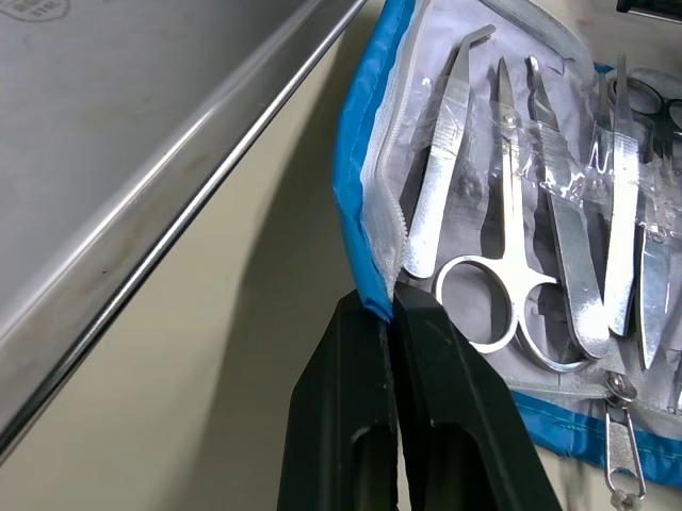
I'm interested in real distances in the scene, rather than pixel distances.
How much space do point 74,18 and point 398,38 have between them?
0.114 metres

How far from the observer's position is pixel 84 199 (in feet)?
0.348

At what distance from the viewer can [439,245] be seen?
119 millimetres

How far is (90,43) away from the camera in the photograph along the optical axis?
0.457ft

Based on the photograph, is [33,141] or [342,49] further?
[342,49]

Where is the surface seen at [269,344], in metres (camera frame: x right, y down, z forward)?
(-0.017, 0.020, 0.096)

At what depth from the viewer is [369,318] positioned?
0.074 m

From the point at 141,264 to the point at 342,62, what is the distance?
10.0cm

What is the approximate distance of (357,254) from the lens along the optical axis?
82mm

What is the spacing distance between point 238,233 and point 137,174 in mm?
33

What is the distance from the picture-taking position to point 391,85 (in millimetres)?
125

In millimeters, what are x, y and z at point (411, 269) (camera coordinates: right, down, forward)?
(17, 4, 105)

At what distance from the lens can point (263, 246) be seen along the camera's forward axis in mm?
107

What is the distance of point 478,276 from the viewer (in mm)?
119

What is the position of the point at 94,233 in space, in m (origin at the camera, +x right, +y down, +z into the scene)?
(-0.059, -0.005, 0.099)

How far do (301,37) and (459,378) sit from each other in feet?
0.452

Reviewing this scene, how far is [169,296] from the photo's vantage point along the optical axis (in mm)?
97

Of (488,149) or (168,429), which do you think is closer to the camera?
(168,429)

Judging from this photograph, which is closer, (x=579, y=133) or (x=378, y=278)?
(x=378, y=278)

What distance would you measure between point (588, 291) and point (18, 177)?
159mm

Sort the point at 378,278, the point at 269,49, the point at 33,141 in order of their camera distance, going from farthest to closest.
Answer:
the point at 269,49 > the point at 33,141 > the point at 378,278

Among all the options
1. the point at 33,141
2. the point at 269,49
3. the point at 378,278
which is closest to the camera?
the point at 378,278

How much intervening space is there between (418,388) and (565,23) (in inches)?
8.51
